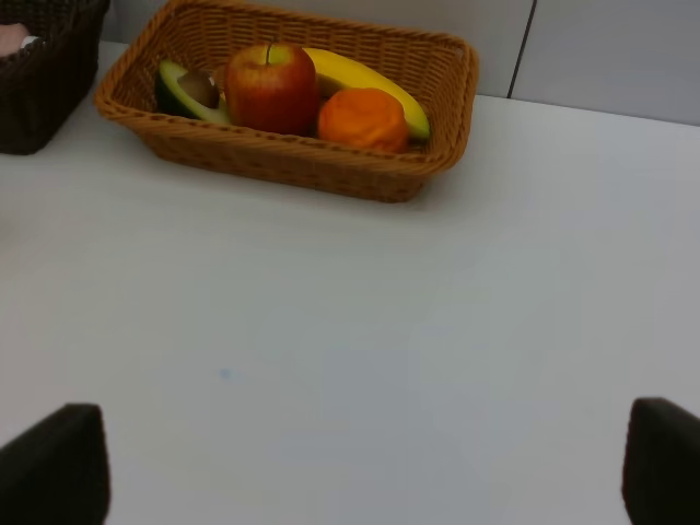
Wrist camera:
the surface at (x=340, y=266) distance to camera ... 20.0 in
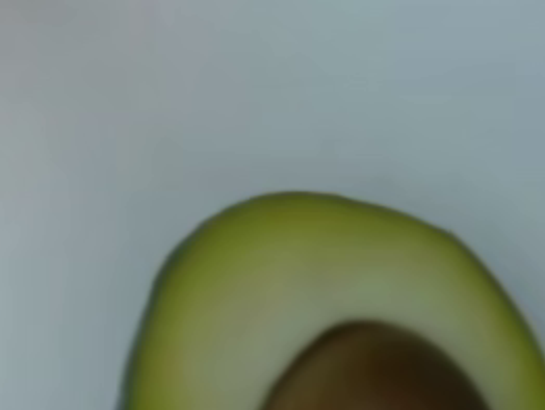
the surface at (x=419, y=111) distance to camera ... 7.9 in
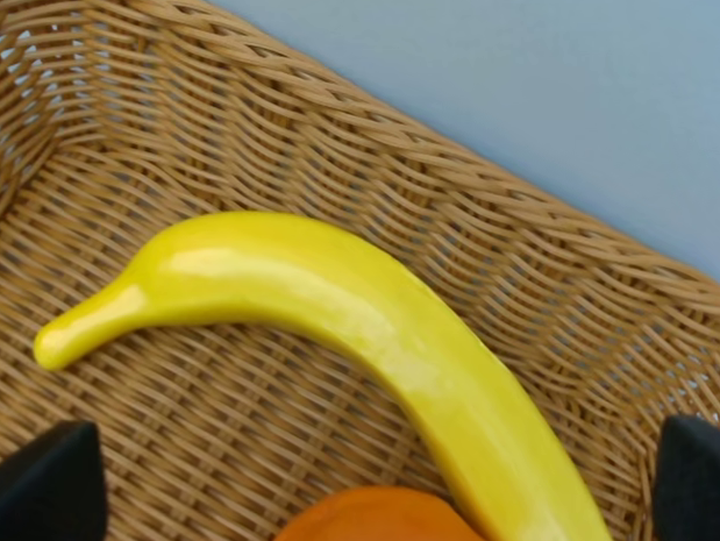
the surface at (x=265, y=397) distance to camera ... 8.7 in
